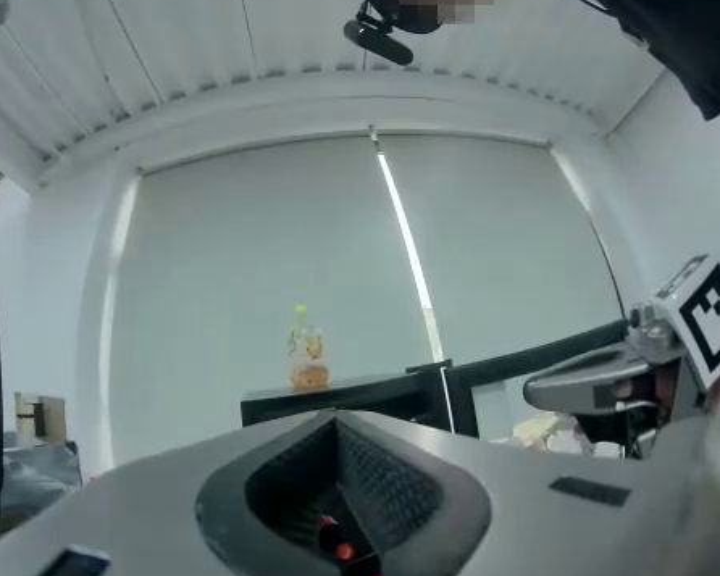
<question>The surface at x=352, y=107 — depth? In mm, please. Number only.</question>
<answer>1618</answer>
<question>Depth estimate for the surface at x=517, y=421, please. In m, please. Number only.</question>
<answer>0.455</answer>
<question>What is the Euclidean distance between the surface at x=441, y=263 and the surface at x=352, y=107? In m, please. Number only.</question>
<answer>1.355</answer>
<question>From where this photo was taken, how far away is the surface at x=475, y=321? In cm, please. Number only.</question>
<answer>139.1</answer>
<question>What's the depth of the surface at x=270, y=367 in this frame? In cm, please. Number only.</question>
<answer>117.6</answer>
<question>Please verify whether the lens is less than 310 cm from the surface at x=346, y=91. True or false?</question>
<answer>true</answer>
